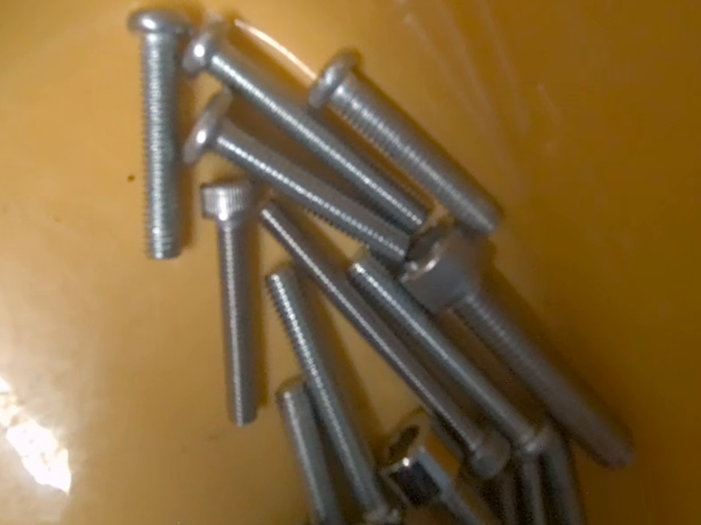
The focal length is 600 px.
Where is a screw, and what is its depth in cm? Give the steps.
Location: (342, 90)
Endpoints: (323, 69), (488, 234)
Apparent size = √((488 − 323)² + (234 − 69)²) = 233 px
True size ≈ 3.4 cm
Depth = focal length × true size / apparent size = 600 × 3.4 / 233 = 8.8 cm
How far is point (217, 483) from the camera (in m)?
0.095
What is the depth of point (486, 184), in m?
0.094
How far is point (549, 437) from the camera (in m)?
0.098
